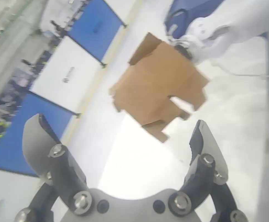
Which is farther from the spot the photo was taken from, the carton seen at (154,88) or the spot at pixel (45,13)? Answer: I think the spot at pixel (45,13).
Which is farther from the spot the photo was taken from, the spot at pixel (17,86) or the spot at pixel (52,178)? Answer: I think the spot at pixel (17,86).
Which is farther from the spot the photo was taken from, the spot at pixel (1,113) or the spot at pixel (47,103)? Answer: I think the spot at pixel (1,113).
